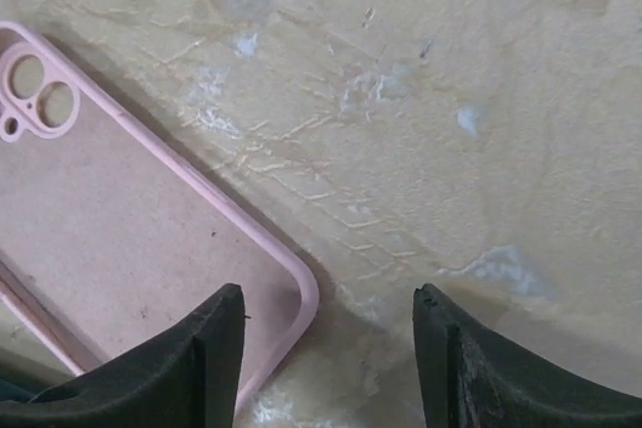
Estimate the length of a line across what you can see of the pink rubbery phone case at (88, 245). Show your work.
True span ~ 7.9 cm
Endpoints: (24, 321), (171, 150)
Apparent span = sqrt((171 - 24)**2 + (321 - 150)**2) = 225 px
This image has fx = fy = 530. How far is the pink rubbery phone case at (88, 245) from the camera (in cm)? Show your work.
Depth = focal length * true span / apparent span = 530 * 7.9 / 225 = 18.6 cm
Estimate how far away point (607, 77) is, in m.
0.152
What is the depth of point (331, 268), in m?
0.166
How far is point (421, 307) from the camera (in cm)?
13.4
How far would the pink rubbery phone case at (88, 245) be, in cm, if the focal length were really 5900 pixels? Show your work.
Depth = focal length * true span / apparent span = 5900 * 7.9 / 225 = 207.2 cm
